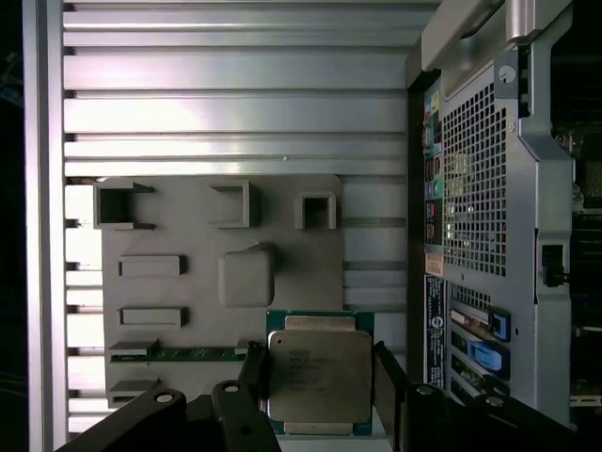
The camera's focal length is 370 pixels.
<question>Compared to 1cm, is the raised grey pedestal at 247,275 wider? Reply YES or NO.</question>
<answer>YES</answer>
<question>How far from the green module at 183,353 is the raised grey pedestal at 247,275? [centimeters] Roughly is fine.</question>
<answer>~17cm</answer>
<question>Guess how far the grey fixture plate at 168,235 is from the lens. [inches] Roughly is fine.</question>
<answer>~13in</answer>
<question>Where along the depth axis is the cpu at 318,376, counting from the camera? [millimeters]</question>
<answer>~150mm</answer>
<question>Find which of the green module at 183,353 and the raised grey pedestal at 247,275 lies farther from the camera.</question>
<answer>the green module</answer>
